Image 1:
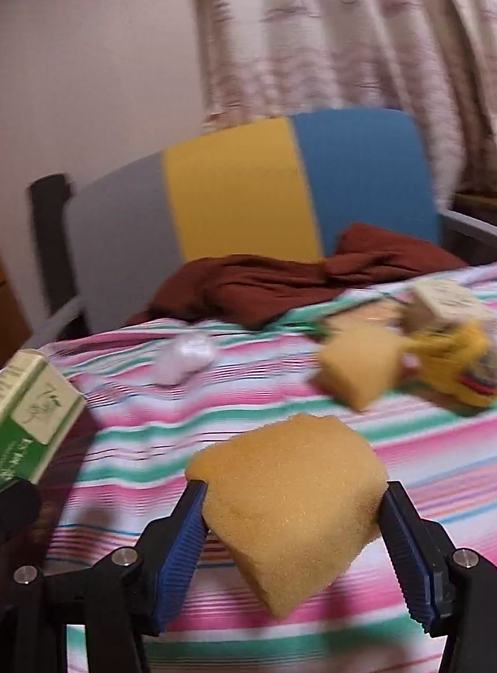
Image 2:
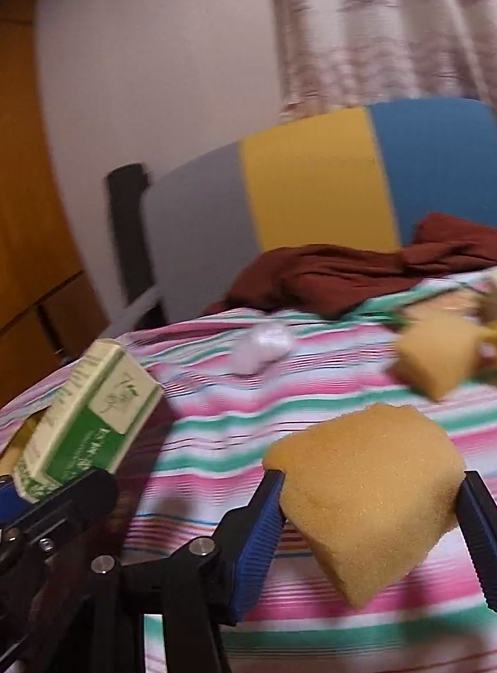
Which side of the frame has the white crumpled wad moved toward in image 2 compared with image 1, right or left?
Right
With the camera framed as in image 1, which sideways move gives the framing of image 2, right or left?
Left
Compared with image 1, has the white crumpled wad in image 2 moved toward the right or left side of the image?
Right
